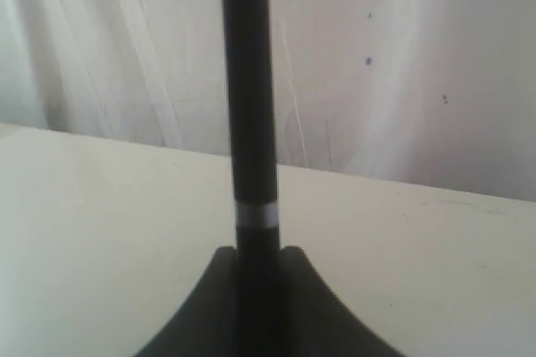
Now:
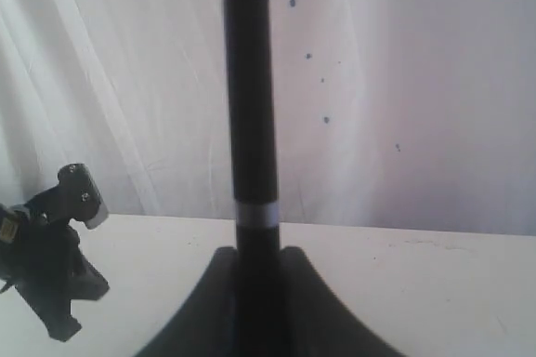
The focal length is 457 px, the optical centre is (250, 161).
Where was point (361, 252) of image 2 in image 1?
[390, 206]
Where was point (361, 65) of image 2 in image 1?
[418, 0]
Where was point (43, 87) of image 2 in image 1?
[70, 3]
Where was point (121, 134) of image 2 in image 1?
[147, 60]
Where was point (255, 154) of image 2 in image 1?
moved
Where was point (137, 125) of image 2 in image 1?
[163, 52]
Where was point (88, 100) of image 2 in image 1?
[116, 21]
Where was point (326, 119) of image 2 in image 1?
[369, 60]
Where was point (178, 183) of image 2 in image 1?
[202, 118]
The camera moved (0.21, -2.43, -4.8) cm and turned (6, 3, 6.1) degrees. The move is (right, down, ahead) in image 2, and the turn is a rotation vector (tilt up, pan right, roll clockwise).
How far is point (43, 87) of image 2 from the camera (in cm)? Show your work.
Match in image 1: (70, 3)
Lens distortion: small
Corrected for the turn = (70, 3) rotated by (-6, -3, -6.1) degrees = (34, 73)
Shift in y = 73 - 87 = -14 px
Pixels from centre = 73 - 161 = -88 px
Depth = (focal length * move down - pixels from centre * move ahead) / shift = (457 * (-2.43) - (-88) * (-4.8)) / (-14) = (-1110.51 - 422.4) / (-14) = -1532.91 / (-14) = 109.5 cm
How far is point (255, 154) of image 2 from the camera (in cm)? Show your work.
Match in image 1: it moved, so can't triangulate
Estimated depth: about 9.2 cm
